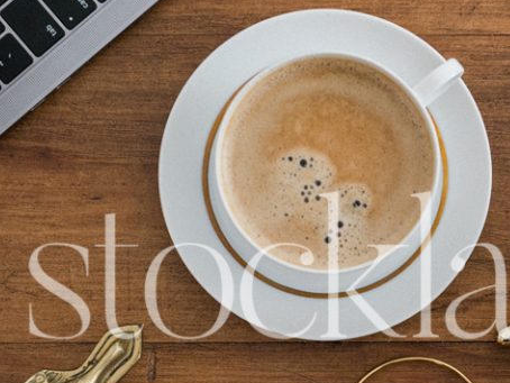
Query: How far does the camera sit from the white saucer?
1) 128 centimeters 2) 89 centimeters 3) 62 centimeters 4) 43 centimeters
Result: 3)
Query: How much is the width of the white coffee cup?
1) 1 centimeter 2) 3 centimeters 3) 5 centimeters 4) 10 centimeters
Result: 4)
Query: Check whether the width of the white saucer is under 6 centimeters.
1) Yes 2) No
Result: 2)
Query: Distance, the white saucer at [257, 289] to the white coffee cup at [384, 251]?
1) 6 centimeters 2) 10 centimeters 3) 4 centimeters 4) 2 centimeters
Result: 1)
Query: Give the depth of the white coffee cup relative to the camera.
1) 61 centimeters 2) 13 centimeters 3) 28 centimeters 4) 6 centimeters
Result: 1)
